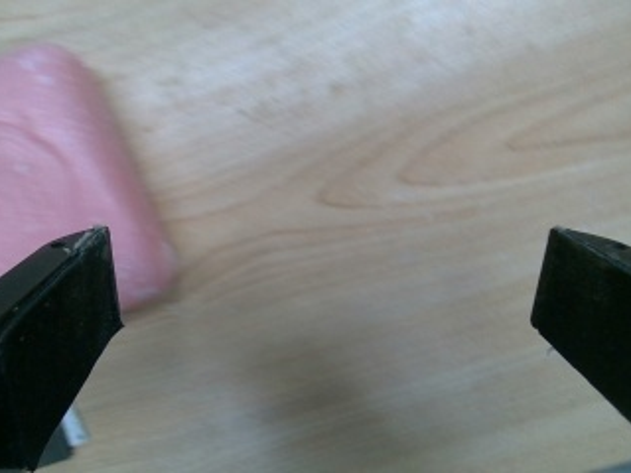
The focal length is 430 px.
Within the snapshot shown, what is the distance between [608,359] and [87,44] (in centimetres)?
16.0

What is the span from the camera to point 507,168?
6.07 inches

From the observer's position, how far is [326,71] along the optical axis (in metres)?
0.144

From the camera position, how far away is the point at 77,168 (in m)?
0.108

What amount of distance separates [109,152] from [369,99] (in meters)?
0.085

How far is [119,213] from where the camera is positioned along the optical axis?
113mm

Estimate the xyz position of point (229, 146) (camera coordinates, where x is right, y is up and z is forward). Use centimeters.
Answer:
(-2.9, 3.0, 14.2)

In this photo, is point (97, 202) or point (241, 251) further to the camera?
point (241, 251)

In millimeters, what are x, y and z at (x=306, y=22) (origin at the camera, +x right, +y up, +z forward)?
(-3, 71, 141)

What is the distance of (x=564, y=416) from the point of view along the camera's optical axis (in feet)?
0.545

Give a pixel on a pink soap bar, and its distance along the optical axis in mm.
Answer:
(24, 164), 106 mm

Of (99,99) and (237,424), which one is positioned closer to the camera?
(99,99)

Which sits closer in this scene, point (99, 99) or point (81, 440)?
point (99, 99)

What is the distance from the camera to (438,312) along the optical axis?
0.156 metres

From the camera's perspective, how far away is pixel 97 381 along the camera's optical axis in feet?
0.467

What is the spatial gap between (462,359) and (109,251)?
5.03 inches

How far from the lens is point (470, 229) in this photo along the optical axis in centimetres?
15.5
